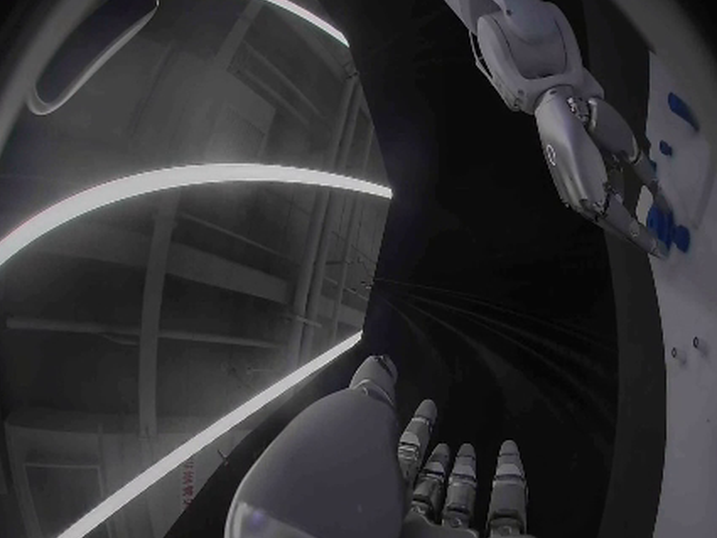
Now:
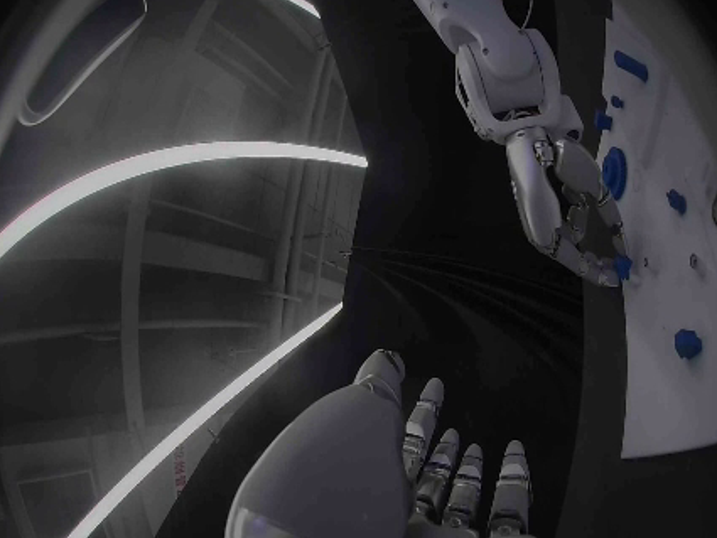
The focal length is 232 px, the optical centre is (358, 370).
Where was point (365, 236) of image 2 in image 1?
[387, 268]
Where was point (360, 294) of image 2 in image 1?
[379, 326]
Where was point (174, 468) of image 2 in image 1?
[183, 478]
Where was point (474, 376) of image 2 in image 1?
[494, 421]
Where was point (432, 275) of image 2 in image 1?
[454, 312]
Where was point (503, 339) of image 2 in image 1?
[525, 383]
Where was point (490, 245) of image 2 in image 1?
[513, 283]
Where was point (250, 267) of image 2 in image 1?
[272, 288]
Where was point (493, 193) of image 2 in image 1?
[518, 229]
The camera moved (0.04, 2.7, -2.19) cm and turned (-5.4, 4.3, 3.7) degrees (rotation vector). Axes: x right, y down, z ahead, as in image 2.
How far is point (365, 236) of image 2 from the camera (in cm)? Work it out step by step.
Same point in image 1: (387, 268)
Lens distortion: too large to triangulate
Estimated depth ~ 145.1 cm
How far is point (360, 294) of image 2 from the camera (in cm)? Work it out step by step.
Same point in image 1: (379, 326)
Lens distortion: too large to triangulate
Estimated depth ~ 140.9 cm
